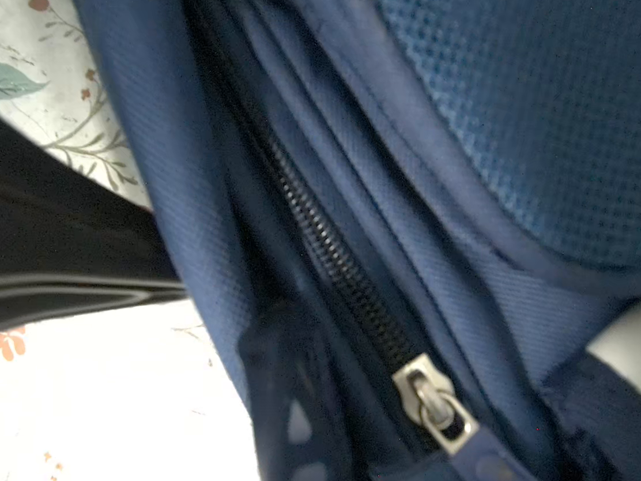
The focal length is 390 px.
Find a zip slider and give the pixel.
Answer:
(434, 410)

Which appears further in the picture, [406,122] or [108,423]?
[108,423]

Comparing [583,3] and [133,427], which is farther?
[133,427]

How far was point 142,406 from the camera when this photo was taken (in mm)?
138

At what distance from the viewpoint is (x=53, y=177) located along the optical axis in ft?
0.217

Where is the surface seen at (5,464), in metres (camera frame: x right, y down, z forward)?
(-0.118, 0.079, 0.143)

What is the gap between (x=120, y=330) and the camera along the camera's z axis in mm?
141

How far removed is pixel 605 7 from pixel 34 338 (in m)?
0.184

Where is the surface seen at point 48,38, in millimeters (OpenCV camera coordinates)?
(-100, -69, 152)

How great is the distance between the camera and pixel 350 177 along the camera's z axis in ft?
0.249

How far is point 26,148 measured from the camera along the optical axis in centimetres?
6.3

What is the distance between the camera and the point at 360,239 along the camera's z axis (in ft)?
0.252

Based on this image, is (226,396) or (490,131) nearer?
(490,131)

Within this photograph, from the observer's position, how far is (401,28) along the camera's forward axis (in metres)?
0.057

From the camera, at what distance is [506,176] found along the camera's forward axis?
0.058 metres

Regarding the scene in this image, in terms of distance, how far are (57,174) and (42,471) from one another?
0.429ft
